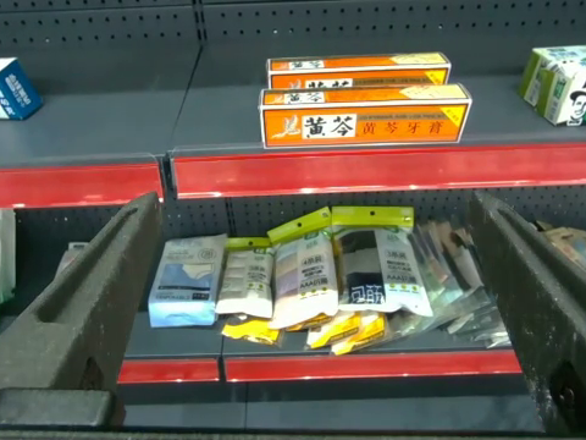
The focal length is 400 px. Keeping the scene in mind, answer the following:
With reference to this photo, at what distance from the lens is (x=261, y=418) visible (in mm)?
940

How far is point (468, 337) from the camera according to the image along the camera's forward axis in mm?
725

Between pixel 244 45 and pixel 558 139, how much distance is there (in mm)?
422

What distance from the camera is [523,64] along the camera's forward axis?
0.532m

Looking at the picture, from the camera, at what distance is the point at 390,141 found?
37.2 centimetres

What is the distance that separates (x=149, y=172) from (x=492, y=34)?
0.545m

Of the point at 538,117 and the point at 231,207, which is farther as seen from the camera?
the point at 231,207

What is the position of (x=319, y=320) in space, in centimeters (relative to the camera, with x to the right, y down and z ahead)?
(4.4, 17.3, 68.7)

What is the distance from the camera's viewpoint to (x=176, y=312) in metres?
0.706

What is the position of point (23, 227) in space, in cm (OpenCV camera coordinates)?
(-58.2, 1.7, 84.2)

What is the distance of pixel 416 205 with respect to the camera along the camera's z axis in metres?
0.848

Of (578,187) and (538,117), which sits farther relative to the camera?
(578,187)

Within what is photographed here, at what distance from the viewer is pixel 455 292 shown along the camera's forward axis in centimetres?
73.4

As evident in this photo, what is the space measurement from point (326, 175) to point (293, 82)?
10.7cm

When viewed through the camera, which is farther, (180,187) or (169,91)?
(169,91)

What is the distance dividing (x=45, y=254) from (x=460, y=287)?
0.843m

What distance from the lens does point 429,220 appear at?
33.89 inches

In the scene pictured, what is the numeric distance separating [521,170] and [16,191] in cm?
49.0

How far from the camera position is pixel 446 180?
38.8cm

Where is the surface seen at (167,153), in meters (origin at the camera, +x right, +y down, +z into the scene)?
(-0.119, -0.063, 0.375)

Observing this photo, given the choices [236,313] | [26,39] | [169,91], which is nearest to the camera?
[169,91]

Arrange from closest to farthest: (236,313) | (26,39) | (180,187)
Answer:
(180,187)
(26,39)
(236,313)

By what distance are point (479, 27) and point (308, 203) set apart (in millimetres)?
413
